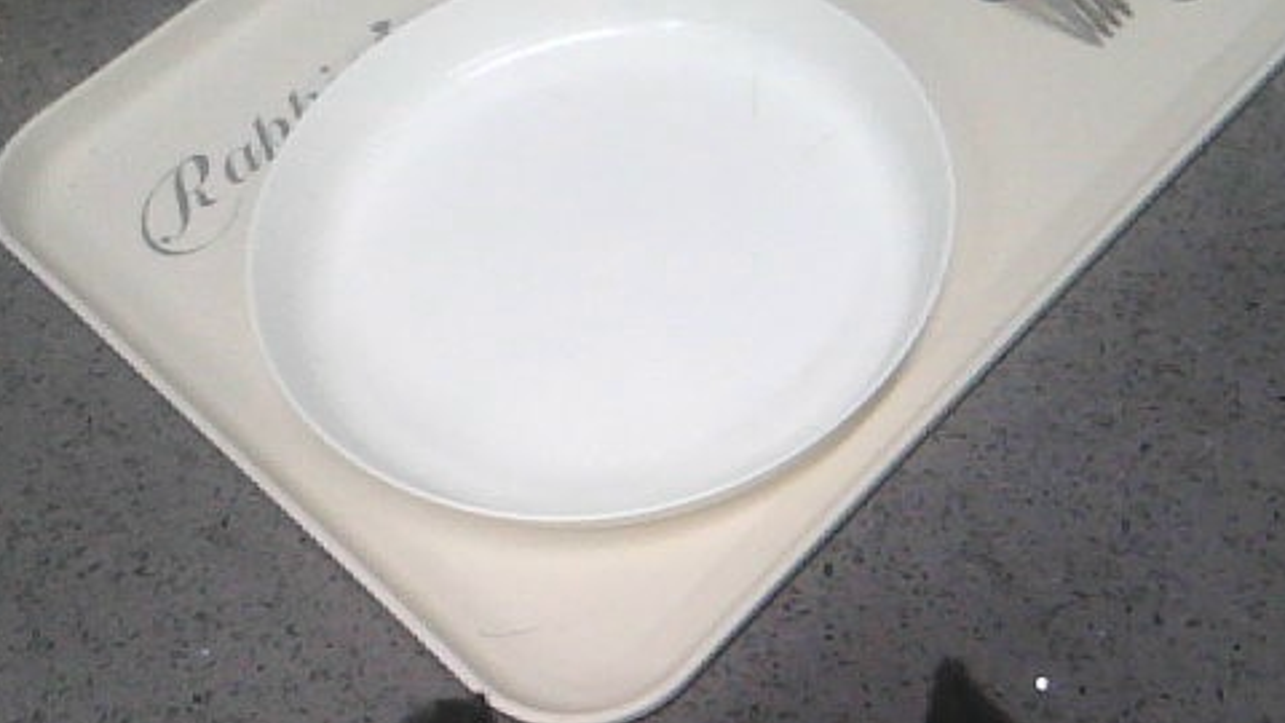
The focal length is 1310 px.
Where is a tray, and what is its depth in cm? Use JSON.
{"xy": [124, 188], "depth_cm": 38.7}
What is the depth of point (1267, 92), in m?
0.363
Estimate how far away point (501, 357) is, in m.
0.343
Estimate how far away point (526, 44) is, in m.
0.391
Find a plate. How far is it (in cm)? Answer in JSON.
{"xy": [606, 236], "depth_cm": 35.9}
